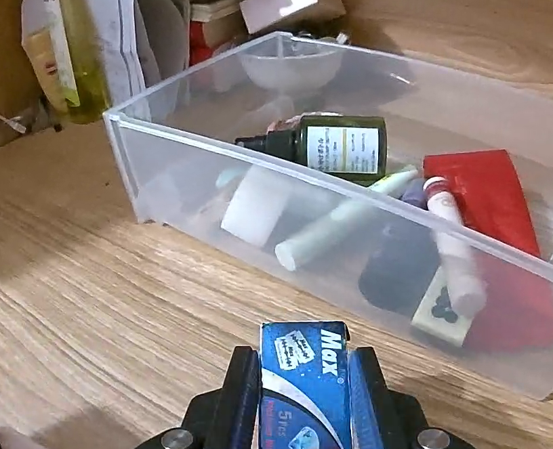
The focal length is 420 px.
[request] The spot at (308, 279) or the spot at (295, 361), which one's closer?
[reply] The spot at (295, 361).
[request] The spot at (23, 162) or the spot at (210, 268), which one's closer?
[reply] The spot at (210, 268).
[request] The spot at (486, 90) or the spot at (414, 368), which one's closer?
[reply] The spot at (414, 368).
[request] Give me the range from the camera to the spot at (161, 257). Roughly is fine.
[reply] 0.23 m.
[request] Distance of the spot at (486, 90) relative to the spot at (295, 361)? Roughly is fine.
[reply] 0.21 m.
